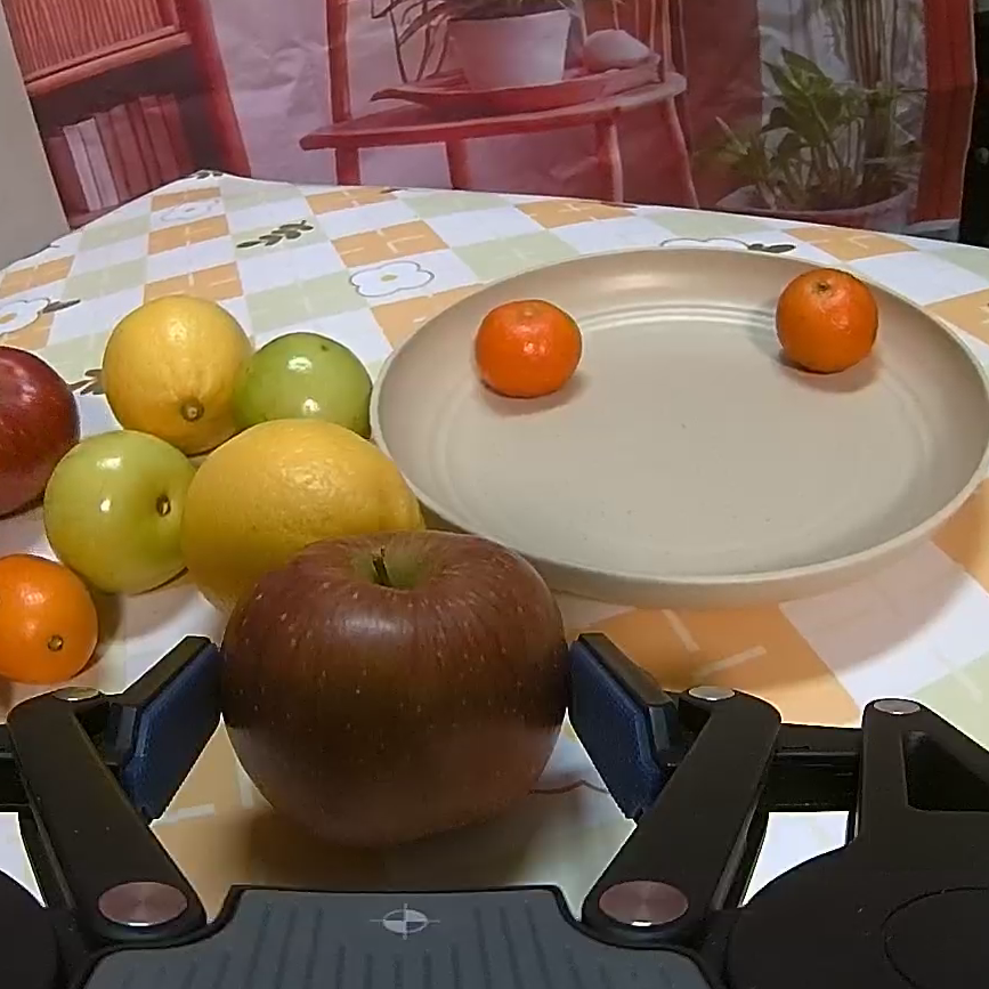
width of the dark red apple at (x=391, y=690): 5 cm
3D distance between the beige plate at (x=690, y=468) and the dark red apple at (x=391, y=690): 16 cm
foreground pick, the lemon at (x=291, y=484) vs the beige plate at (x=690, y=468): the lemon
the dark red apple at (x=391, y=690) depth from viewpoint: 12 cm
